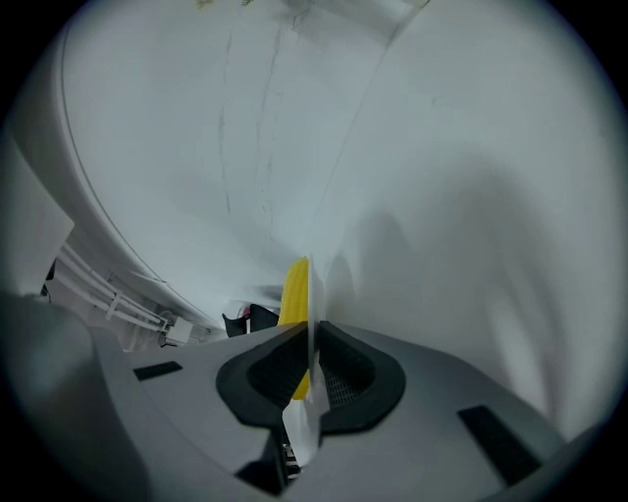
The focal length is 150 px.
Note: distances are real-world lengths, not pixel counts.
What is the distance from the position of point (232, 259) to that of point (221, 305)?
1.315 meters

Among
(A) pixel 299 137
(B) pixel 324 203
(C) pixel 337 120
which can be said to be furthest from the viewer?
(B) pixel 324 203

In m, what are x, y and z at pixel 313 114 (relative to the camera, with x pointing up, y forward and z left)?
(0.318, 0.275, 0.006)

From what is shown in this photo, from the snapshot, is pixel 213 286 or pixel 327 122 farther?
pixel 213 286

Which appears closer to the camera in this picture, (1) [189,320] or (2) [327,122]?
(2) [327,122]

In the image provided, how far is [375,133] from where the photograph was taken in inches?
8.47

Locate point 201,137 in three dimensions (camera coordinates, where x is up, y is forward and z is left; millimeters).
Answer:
(323, 300, 328)

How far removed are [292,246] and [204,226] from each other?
421 mm

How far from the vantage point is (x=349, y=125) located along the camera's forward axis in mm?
290

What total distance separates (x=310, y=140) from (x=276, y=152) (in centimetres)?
9.8

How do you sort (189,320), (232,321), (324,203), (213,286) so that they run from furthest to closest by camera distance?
(189,320), (213,286), (232,321), (324,203)

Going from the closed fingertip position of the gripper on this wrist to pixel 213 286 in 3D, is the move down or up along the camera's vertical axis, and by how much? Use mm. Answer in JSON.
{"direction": "down", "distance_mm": 275}

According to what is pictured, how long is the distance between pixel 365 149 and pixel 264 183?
1.026 ft

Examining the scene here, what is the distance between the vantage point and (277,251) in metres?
0.684

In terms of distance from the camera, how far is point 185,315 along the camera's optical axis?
9.941 feet

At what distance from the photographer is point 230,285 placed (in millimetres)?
1090

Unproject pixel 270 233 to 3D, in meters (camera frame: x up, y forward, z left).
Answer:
(0.068, 0.598, 0.190)

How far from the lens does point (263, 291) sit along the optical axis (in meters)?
1.104

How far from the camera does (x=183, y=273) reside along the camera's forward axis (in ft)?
3.324

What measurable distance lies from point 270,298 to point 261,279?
13.68 inches

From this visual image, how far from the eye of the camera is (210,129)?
0.288 m

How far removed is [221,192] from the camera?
0.449 meters

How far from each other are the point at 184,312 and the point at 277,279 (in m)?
3.913

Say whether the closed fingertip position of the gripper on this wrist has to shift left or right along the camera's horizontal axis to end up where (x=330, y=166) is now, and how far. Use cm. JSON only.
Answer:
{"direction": "right", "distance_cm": 4.5}

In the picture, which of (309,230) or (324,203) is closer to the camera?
(324,203)

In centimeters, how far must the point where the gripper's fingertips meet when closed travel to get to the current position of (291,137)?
40.4

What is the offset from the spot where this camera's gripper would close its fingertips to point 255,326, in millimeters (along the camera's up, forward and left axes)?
(-557, 965, 480)
